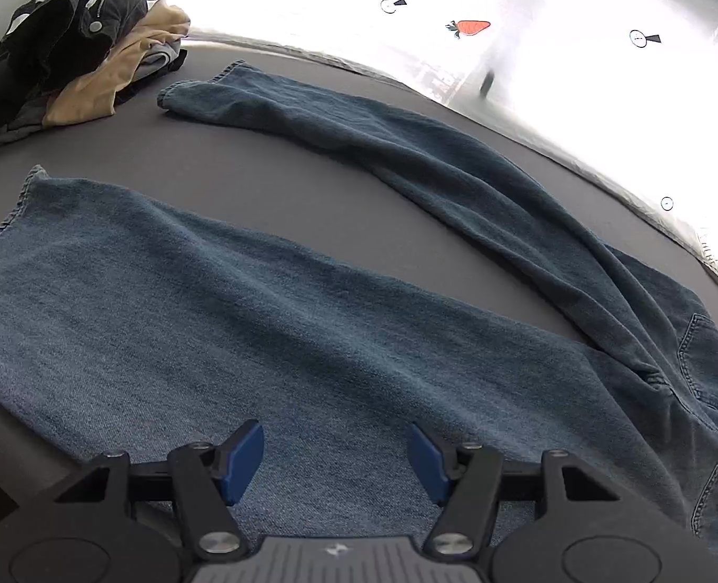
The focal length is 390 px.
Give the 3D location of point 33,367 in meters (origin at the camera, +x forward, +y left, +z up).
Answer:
(0.195, 0.220, -0.044)

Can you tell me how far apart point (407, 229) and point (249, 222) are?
0.15m

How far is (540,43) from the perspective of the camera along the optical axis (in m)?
0.48

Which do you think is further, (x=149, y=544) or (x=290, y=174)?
(x=290, y=174)

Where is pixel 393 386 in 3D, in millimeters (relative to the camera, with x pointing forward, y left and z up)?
(240, -22, -59)

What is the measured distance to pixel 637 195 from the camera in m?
0.59

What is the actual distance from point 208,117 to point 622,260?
54.9 centimetres

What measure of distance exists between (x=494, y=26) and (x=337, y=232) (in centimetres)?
46.4

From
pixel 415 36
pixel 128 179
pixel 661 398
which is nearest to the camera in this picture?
pixel 661 398

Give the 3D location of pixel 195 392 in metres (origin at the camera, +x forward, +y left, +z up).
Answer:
(0.221, 0.101, -0.061)

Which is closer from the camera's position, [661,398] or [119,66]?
[661,398]

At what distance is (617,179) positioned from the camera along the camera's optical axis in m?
0.59

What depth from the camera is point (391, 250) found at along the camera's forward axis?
1.150 feet

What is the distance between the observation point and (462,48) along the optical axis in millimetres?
548

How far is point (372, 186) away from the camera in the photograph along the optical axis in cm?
40.8

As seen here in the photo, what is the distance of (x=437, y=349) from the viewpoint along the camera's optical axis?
282 millimetres

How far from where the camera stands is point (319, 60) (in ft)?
2.12

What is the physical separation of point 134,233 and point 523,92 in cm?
61.2

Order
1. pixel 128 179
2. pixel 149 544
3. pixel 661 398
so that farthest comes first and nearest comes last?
pixel 128 179 > pixel 661 398 > pixel 149 544

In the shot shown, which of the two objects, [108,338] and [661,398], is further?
[661,398]

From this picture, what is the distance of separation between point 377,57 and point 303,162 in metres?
0.35

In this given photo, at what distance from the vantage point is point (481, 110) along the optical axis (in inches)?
23.78

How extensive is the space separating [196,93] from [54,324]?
0.35m
